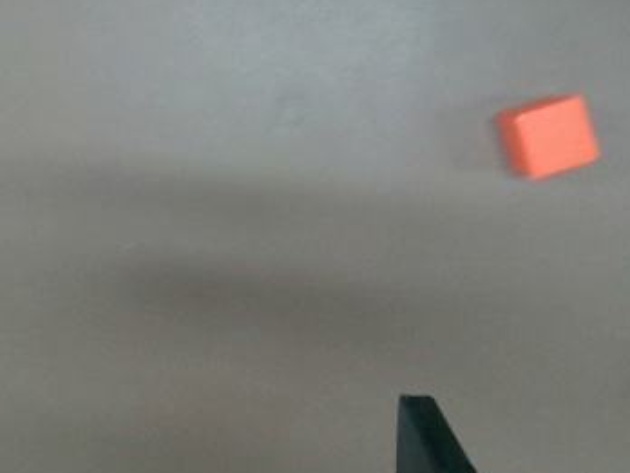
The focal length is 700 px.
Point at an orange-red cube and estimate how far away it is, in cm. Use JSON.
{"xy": [547, 140], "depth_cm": 51.2}
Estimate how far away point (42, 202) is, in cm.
58.9
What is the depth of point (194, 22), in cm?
56.6
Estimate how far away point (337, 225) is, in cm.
57.4
